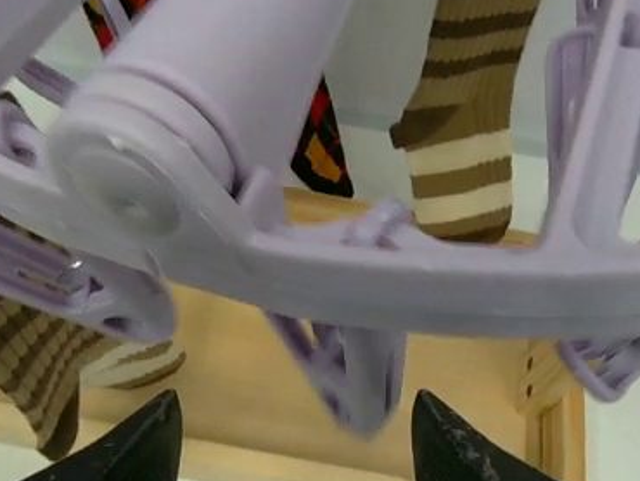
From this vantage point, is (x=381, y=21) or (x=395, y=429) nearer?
(x=395, y=429)

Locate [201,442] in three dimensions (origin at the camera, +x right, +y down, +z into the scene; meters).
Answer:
(-0.080, 0.135, 0.442)

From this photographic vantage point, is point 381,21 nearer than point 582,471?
No

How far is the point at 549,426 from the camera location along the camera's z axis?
1.638 feet

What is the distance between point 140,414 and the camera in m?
0.120

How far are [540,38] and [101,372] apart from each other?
0.460 meters

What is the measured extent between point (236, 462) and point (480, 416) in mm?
200

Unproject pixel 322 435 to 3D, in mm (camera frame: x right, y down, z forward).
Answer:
(2, 147, 500)

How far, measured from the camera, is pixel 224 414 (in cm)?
50.1

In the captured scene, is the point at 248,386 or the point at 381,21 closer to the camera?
the point at 248,386

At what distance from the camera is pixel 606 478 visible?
20.10 inches

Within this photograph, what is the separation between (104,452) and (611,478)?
0.507m

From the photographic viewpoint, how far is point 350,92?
0.682 metres

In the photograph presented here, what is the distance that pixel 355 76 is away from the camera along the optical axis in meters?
0.665

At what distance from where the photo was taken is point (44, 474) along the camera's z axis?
0.094m

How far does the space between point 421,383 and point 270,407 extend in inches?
4.77

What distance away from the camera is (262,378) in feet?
1.706
